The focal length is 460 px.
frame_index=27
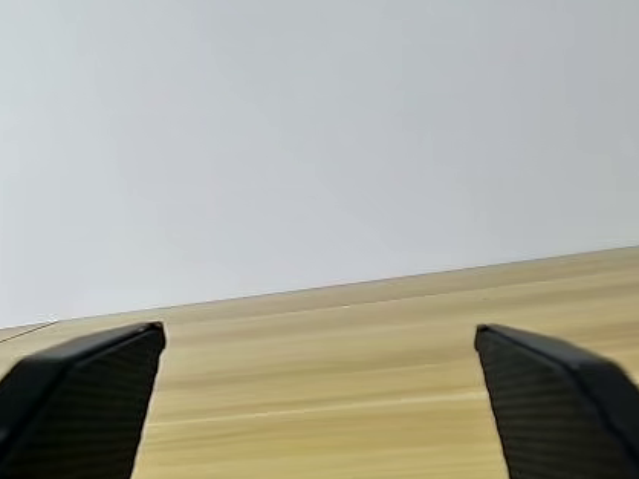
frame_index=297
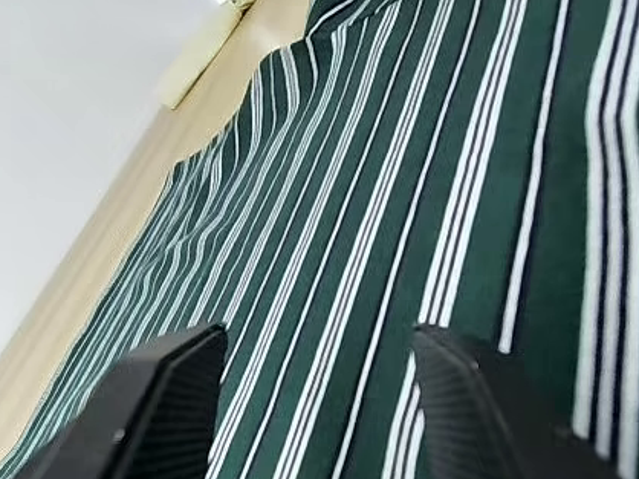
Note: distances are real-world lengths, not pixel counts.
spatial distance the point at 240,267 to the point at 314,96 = 13.1 centimetres
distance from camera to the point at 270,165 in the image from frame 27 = 60.2 centimetres
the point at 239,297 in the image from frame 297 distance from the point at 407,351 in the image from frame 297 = 12.0 centimetres
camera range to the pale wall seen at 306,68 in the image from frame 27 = 57.8 centimetres
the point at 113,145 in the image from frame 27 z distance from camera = 61.8 centimetres
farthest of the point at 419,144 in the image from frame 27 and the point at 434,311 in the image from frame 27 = the point at 419,144 in the image from frame 27
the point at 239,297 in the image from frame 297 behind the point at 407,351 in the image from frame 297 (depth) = 10.0 centimetres
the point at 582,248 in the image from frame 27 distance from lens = 59.1 centimetres
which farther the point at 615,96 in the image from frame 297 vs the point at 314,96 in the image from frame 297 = the point at 314,96 in the image from frame 297
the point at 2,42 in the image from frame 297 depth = 66.3 centimetres
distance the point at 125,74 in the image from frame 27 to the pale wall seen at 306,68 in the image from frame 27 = 22.9 centimetres
